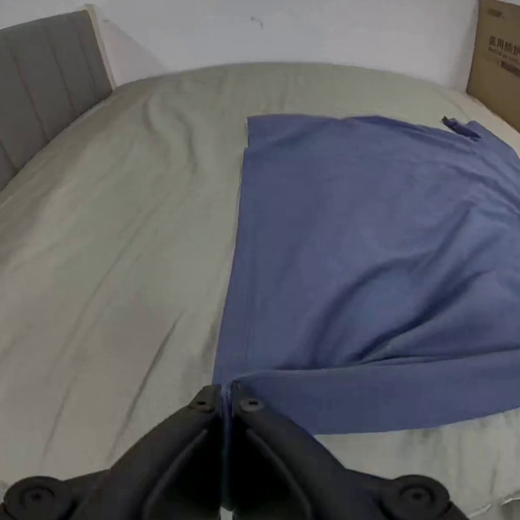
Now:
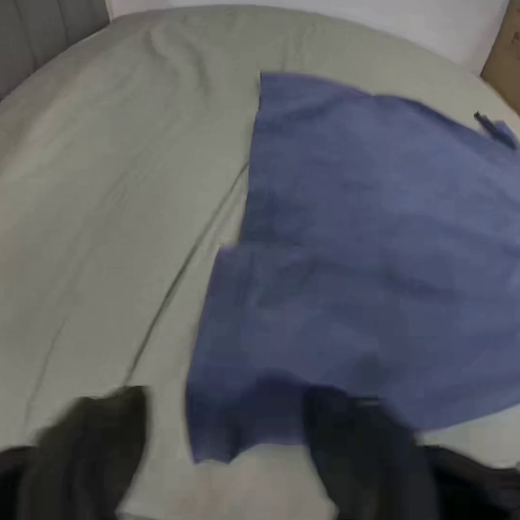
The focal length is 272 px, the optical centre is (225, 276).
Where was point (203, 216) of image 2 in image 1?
[190, 284]
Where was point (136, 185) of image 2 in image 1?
[135, 259]
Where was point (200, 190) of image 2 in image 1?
[187, 261]
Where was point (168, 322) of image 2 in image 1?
[161, 375]
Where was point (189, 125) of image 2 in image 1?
[180, 200]
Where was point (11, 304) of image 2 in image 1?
[33, 360]
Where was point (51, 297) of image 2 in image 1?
[67, 355]
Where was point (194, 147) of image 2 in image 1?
[183, 221]
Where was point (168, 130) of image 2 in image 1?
[161, 206]
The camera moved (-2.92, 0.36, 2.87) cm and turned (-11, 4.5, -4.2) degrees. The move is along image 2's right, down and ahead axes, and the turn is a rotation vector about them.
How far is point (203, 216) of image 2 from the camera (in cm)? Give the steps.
In image 1: (190, 284)
Lens distortion: small
With the camera's turn undone = (190, 284) rotated by (11, -4.5, 4.2) degrees = (169, 228)
Shift in x = 169 − 203 = -34 px
Pixels from centre = 169 − 225 = -56 px
Depth = (focal length × move right − pixels from centre × move ahead) / shift = (272 × (-2.92) − (-56) × 2.87) / (-34) = (-794.24 − (-160.72)) / (-34) = -633.52 / (-34) = 18.6 cm
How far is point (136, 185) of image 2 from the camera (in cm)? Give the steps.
In image 1: (135, 259)
Lens distortion: too large to triangulate
Estimated depth ≈ 20.0 cm
